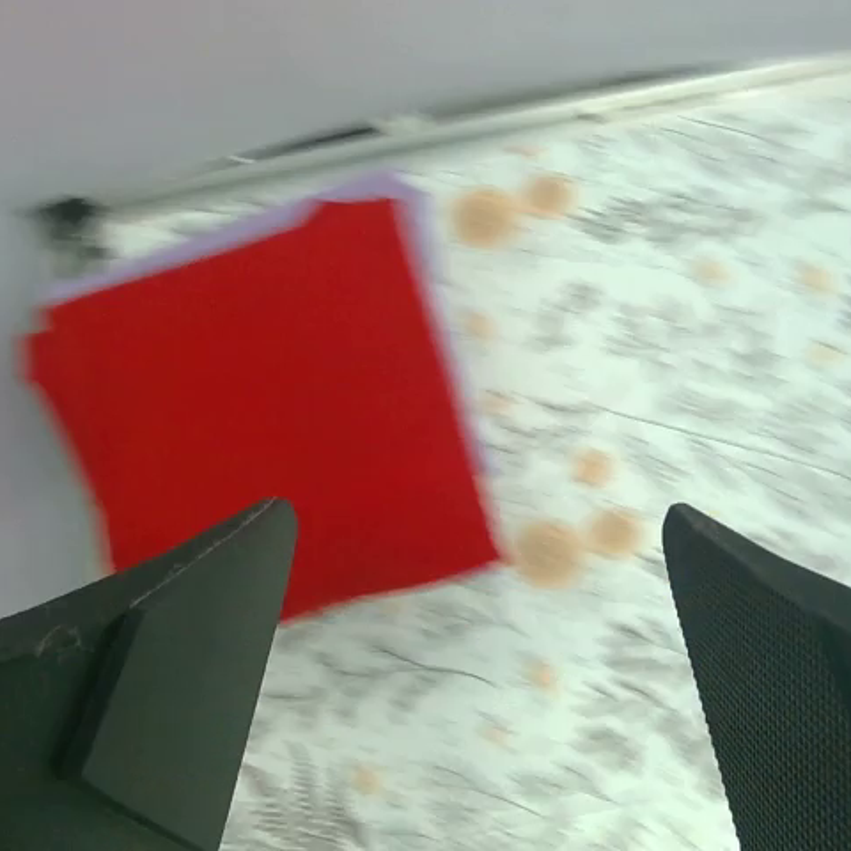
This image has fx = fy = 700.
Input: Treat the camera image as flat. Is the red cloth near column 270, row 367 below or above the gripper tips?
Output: Above
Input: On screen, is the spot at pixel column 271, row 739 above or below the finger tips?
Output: Below
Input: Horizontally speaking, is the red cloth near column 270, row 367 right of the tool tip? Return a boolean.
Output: False
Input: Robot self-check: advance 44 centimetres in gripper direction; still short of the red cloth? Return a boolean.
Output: False
